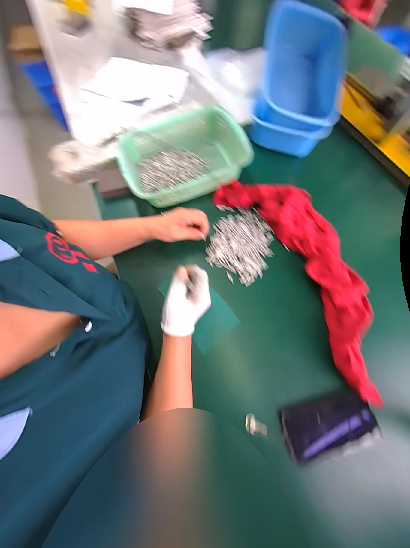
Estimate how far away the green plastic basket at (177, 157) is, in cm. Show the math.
Edges: (125, 181), (243, 130)
Actual size across the view ≈ 33.0 cm
Apparent size = √((243 − 125)² + (181 − 130)²) = 129 px
Focal length ≈ 170 px
Depth = focal length × actual size ÷ apparent size = 170 × 33.0 ÷ 129 = 43.5 cm
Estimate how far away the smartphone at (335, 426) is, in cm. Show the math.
Edges: (283, 439), (373, 412)
Actual size across the view ≈ 16.4 cm
Apparent size = √((373 − 283)² + (439 − 412)²) = 94 px
Depth = focal length × actual size ÷ apparent size = 170 × 16.4 ÷ 94 = 29.7 cm
